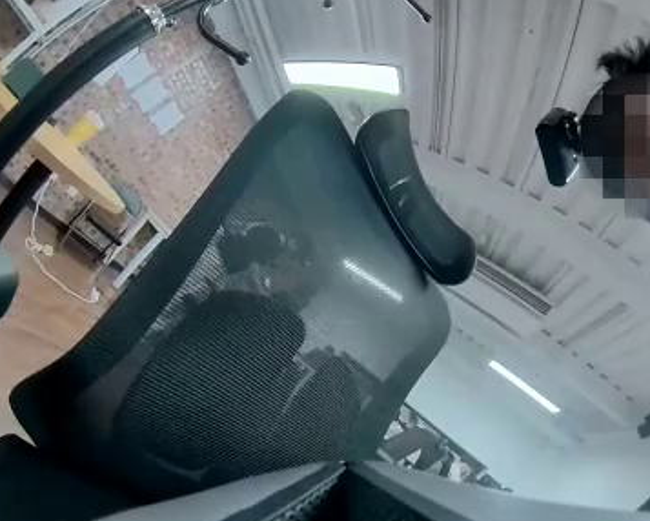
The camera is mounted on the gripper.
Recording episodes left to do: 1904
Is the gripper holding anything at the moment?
Nothing that can be seen
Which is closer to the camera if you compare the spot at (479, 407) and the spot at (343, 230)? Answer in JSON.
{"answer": "spot at (343, 230)"}
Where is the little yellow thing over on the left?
It is next to the light wooden tabletop, in front of the brick wall.
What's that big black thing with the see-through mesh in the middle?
It is the back of an office chair.
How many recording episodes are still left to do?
1904 episodes
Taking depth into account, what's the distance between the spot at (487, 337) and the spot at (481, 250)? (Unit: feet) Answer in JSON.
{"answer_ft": 4.3}
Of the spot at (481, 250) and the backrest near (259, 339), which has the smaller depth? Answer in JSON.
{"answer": "backrest near (259, 339)"}
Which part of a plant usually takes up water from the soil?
The roots
